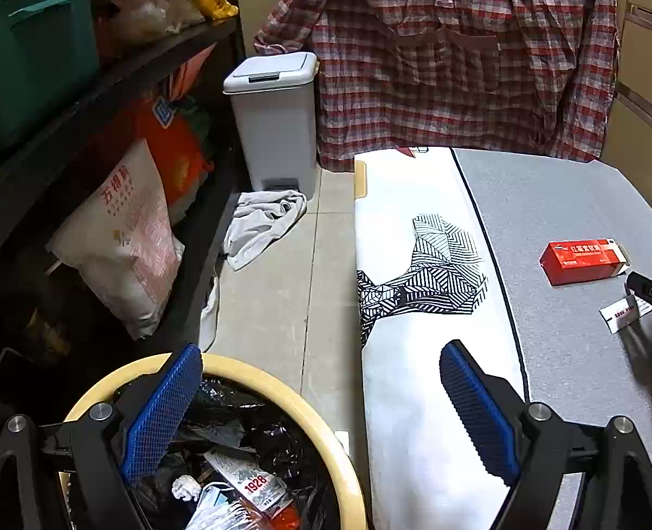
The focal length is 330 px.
Estimate the distance that separates the plaid shirt at pixel column 457, row 25 and the white pedal bin at pixel column 276, row 115.
[A] 48.8 centimeters
[B] 30.9 centimeters
[C] 76.9 centimeters
[D] 121.2 centimeters
A
Estimate the distance that separates the box at pixel column 583, row 260 and the yellow-rimmed trash bin at pixel column 304, row 408.
[A] 28.2 centimeters
[B] 76.7 centimeters
[C] 126.5 centimeters
[D] 46.5 centimeters
A
Estimate the distance that separates point column 146, row 291 and the rag at pixel column 263, row 224.
[A] 36.5 centimeters
[B] 64.7 centimeters
A
Estimate the distance that separates point column 398, row 265 and point column 410, row 298.
[A] 3.6 centimeters
[B] 5.3 centimeters
A
Estimate the distance that separates point column 254, row 383 and point column 283, row 80.
[A] 120.3 centimeters
[B] 56.9 centimeters
B
Estimate the distance that separates point column 341, row 22 and point column 178, row 289.
[A] 72.2 centimeters
[B] 141.7 centimeters
[C] 545.6 centimeters
[D] 278.0 centimeters
A
Need to know the nearer one: point column 146, row 291 or the rag at pixel column 263, row 224.
[A] point column 146, row 291
[B] the rag at pixel column 263, row 224
A
ok so point column 254, row 383 and the plaid shirt at pixel column 457, row 25, which one is further away from the camera in this shot
[A] the plaid shirt at pixel column 457, row 25
[B] point column 254, row 383
A
